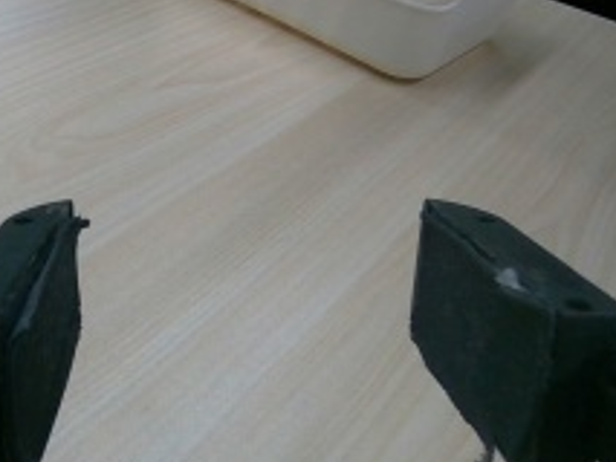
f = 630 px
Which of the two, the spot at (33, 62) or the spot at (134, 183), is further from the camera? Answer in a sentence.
Of the spot at (33, 62) and the spot at (134, 183), the camera is farther from the spot at (33, 62).

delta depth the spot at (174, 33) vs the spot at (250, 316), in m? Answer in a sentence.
With the spot at (250, 316) set to zero depth, the spot at (174, 33) sits at 0.151 m.

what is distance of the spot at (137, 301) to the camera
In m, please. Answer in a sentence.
From the lens, the spot at (137, 301) is about 0.223 m away.

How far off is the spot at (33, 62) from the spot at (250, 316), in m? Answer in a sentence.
The real-world distance between the spot at (250, 316) and the spot at (33, 62) is approximately 0.203 m.

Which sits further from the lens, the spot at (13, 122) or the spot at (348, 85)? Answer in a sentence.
For the spot at (348, 85) versus the spot at (13, 122), the deeper object is the spot at (348, 85).

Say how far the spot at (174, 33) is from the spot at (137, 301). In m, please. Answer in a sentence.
The distance from the spot at (174, 33) to the spot at (137, 301) is 0.220 m.

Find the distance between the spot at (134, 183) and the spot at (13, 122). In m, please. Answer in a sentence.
The segment joining the spot at (134, 183) and the spot at (13, 122) has a length of 0.073 m.

